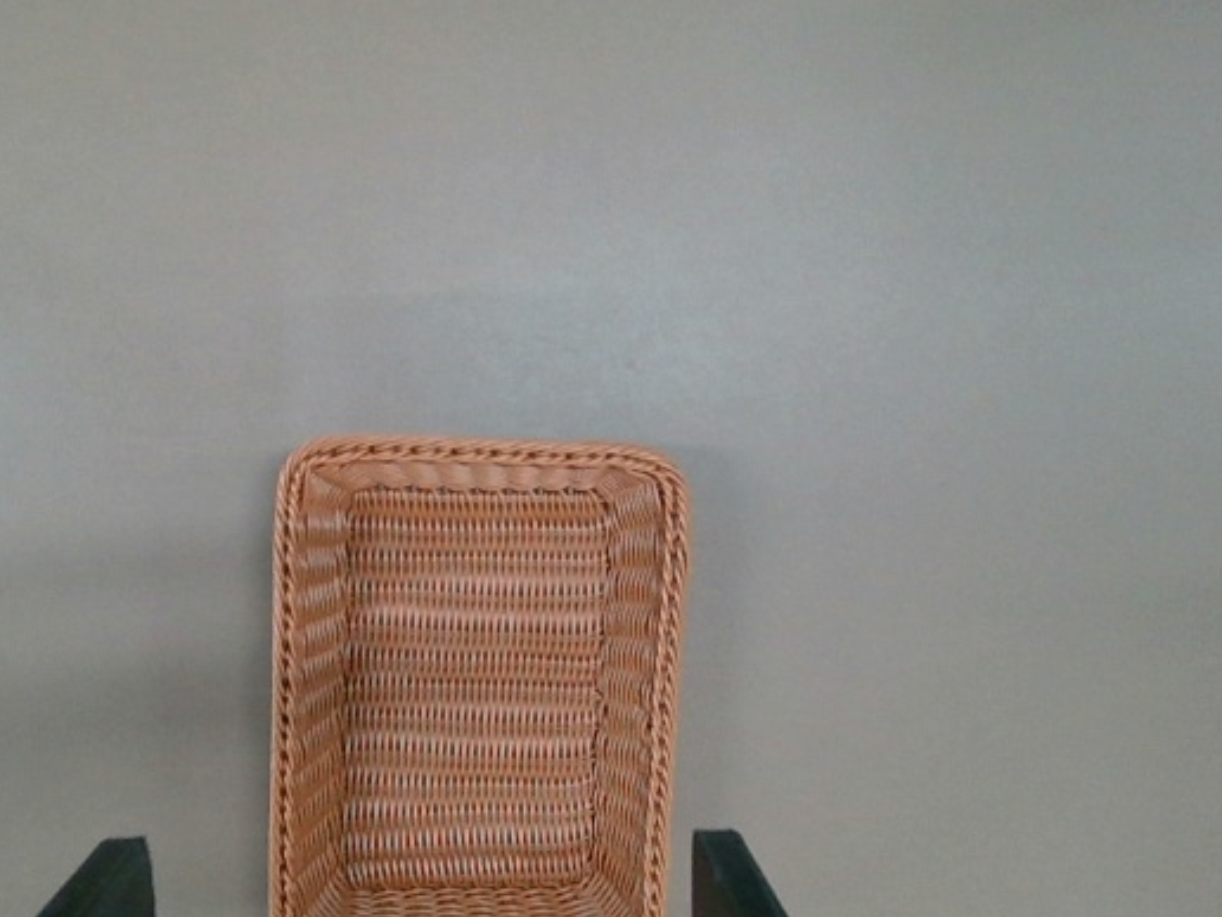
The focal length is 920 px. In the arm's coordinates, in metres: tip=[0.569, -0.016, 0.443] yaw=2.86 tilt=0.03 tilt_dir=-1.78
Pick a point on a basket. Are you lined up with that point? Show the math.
Basket: pixel (481, 593)
Going straight down, the gripper lands at: (462, 549)
Error right in the picture ≈ 0.012 m
Error up in the picture ≈ -0.029 m
Picture right, in the arm's axes = (cos(yaw), sin(yaw)) = (cos(2.86), sin(2.86)) = (-0.961, 0.278)
Picture up, in the arm's axes = (-sin(yaw), cos(yaw)) = (-0.278, -0.961)
Move = error right · picture right + error up · picture up = 0.012 · (-0.961, 0.278) + (-0.029) · (-0.278, -0.961) = (-0.003, 0.031) m
Target = tip + move = (0.569, -0.016) + (-0.003, 0.031) = (0.566, 0.015) m
Distance to move = √((-0.003)² + 0.031²) = 0.031 m
Lined up (within 0.02 m)? 0.031 ≥ 0.02, so no
